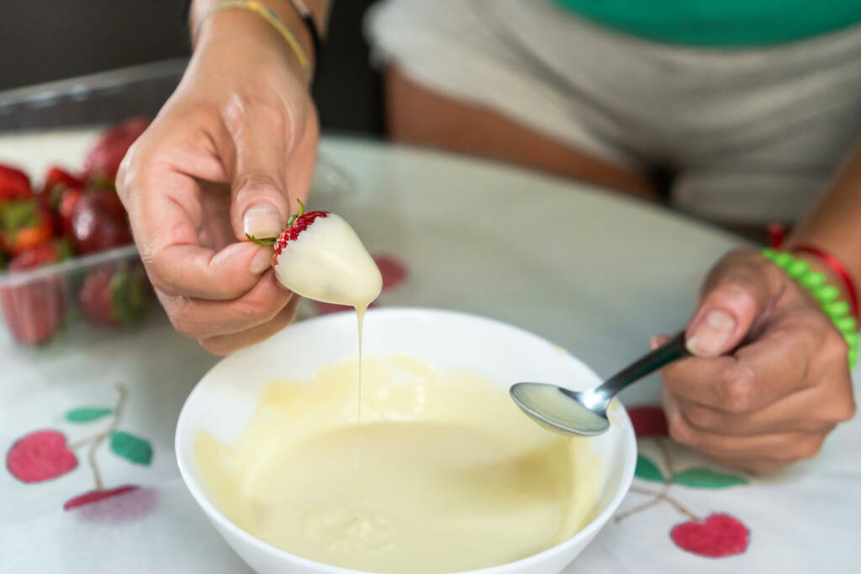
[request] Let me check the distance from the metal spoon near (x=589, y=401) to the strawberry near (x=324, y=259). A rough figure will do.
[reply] 109mm.
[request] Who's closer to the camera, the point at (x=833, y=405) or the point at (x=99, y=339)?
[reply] The point at (x=833, y=405).
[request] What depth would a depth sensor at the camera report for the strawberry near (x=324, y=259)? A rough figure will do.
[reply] 436mm.
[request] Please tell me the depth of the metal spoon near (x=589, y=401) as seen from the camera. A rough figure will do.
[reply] 470mm.
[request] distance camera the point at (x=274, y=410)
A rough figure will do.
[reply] 496mm.
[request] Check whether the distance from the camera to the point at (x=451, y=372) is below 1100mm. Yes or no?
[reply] Yes.
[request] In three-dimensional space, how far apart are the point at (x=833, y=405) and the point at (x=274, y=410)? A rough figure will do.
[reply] 206mm.
